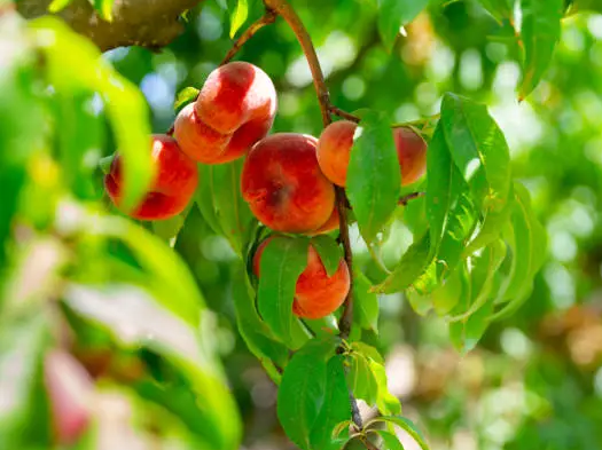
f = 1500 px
Question: check: width of the sunlit leaf @ (373, 174) < 20 mm?
Answer: no

Question: Do you know how wide the green leaf @ (115, 92) is?
Answer: My estimate is 32 mm.

Question: Which one's nearer, the sunlit leaf @ (373, 174) or the green leaf @ (115, 92)?
Answer: The green leaf is closer to the camera.

Question: Before I go further, how long is the peach @ (344, 142)?
Answer: Probably 75 mm.

Question: Report the depth value at the peach @ (344, 142).
Answer: Looks like 1017 mm.

